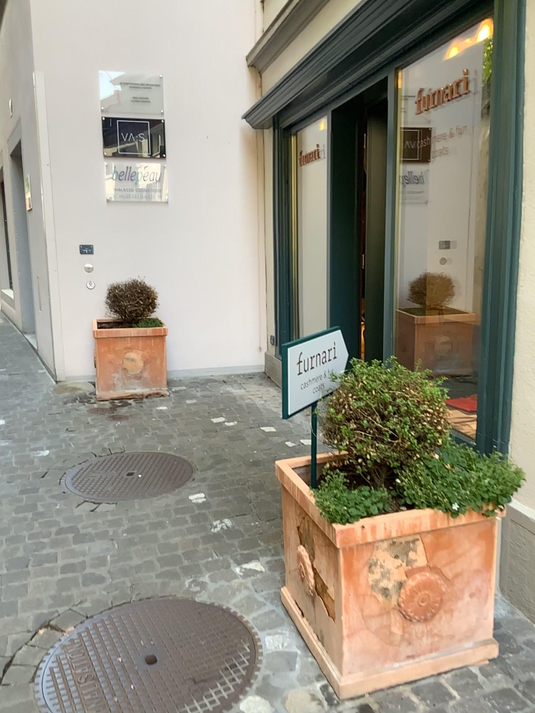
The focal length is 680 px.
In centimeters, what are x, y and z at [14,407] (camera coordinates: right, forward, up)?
(-185, 499, -38)

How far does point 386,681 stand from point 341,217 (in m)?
3.09

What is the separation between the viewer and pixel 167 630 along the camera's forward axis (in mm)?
2372

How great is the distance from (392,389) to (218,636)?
3.49 ft

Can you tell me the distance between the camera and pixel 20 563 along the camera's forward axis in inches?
111

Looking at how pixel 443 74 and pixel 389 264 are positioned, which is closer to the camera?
pixel 443 74

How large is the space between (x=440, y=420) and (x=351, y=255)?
8.25ft

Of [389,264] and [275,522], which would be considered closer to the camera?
[275,522]

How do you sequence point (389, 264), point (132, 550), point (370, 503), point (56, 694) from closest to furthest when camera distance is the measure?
point (370, 503)
point (56, 694)
point (132, 550)
point (389, 264)

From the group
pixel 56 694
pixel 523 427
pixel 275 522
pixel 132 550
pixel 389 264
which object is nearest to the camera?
pixel 56 694

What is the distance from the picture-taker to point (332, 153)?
4.49 metres

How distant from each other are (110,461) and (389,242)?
200 cm

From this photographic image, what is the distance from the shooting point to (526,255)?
228 cm

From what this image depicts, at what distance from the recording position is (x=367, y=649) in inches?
78.9

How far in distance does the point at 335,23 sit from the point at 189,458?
2.61 meters

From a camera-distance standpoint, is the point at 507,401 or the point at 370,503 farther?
the point at 507,401

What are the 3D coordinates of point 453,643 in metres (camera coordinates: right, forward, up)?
(0.59, 2.10, -0.90)

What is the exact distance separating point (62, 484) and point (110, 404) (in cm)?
141

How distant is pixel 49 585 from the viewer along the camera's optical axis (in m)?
2.66

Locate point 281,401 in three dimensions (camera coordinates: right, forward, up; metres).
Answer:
(0.04, 2.07, -0.14)

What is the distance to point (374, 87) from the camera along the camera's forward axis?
12.3ft

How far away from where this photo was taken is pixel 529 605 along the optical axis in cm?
231

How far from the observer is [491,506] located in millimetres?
1990
